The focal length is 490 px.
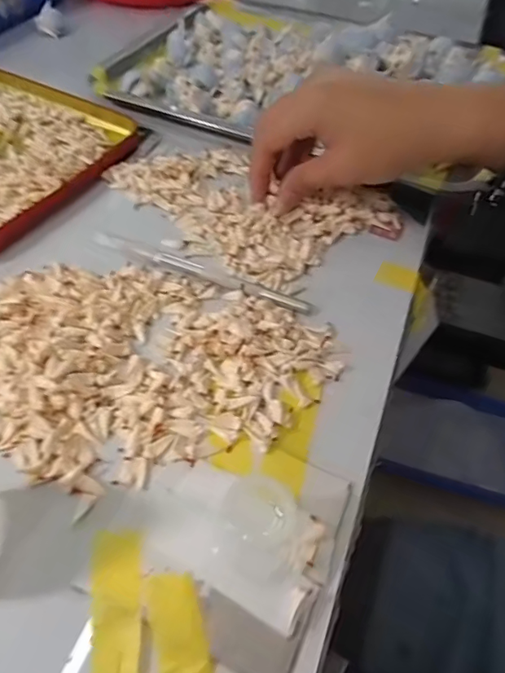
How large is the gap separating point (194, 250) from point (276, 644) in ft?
0.752

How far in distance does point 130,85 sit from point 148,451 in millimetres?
337

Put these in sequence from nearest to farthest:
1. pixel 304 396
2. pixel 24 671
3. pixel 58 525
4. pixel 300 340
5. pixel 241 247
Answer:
pixel 24 671, pixel 58 525, pixel 304 396, pixel 300 340, pixel 241 247

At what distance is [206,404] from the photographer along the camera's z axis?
0.819 ft

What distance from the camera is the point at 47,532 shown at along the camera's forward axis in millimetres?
218

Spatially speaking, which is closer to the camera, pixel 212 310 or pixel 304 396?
pixel 304 396

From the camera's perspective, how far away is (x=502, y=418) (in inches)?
44.90

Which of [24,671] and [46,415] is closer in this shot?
[24,671]

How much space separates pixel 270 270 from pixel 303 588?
0.186m

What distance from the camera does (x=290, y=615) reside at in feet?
0.630

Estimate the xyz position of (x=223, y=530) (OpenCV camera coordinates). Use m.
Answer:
(-0.014, 0.083, 0.208)

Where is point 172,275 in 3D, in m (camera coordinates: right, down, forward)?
(-0.051, -0.037, 0.299)

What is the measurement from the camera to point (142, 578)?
0.630 ft

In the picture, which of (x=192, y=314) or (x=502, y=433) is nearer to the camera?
(x=192, y=314)

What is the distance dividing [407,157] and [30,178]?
0.827 ft

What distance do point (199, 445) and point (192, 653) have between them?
8.6 cm

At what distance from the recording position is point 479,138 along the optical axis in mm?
286

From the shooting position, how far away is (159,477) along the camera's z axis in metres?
0.222

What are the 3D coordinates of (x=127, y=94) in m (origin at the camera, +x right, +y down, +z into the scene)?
(-0.109, -0.205, 0.416)

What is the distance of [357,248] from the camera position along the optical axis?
34.8 centimetres

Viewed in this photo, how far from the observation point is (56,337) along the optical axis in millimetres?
251

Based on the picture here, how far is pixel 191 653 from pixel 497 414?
1.107m

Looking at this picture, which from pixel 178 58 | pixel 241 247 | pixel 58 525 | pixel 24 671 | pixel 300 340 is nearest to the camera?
pixel 24 671
